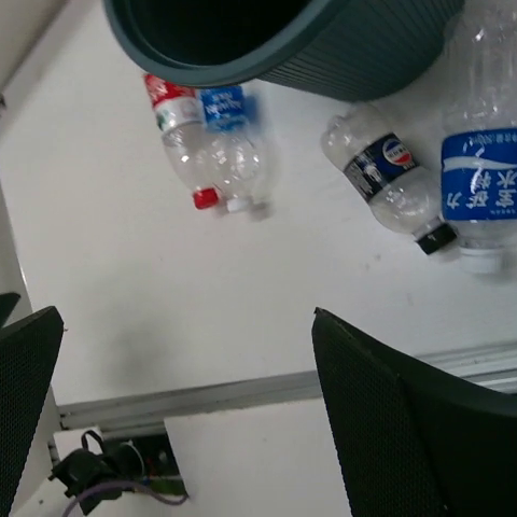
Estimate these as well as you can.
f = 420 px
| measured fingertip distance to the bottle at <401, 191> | 30.8 centimeters. |
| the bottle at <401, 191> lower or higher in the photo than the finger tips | Higher. |
